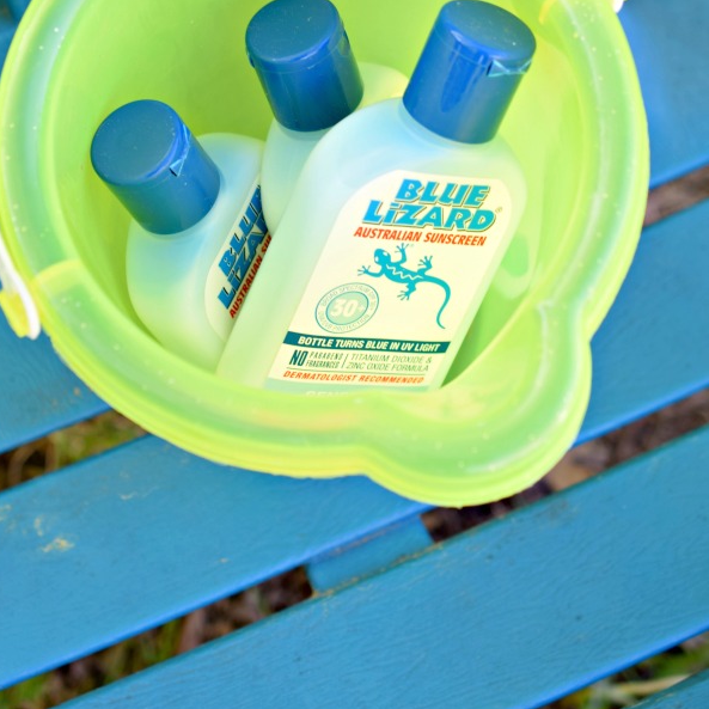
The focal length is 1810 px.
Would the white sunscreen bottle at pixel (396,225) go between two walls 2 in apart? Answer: No
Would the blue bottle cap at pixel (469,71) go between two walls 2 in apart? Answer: Yes
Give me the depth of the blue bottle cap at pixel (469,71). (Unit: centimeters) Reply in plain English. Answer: The range from the camera to the blue bottle cap at pixel (469,71) is 50.1 cm.
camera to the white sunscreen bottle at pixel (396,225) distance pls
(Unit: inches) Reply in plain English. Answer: Seen from the camera, the white sunscreen bottle at pixel (396,225) lies at a depth of 21.0 in.
